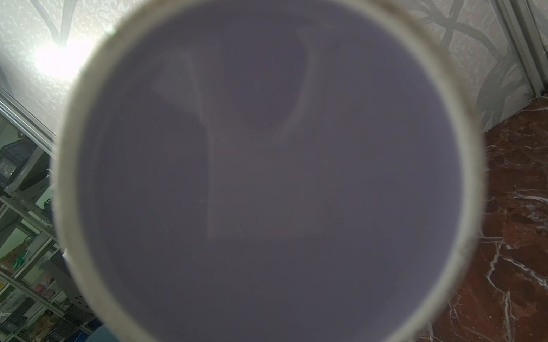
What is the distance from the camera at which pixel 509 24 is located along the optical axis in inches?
19.76

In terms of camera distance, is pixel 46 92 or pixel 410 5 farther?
pixel 46 92

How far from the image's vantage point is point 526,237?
1.235 feet

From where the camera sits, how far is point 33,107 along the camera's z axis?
597mm

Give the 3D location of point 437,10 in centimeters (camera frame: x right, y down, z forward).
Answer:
(34.7, -32.3, 51.0)

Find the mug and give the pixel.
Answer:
[298, 172]

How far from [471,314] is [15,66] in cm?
104.6

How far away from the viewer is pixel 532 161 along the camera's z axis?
0.445m

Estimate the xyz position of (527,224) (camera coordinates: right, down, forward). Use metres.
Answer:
(0.386, 0.075, 0.387)

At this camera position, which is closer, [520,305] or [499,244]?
[520,305]

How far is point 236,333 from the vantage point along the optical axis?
85mm

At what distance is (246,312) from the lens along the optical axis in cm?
8.8

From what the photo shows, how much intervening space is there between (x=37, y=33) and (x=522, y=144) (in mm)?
1071

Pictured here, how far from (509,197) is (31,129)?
1074mm

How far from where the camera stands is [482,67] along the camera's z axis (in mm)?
555

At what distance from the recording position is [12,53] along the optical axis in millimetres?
541

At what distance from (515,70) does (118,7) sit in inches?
35.70
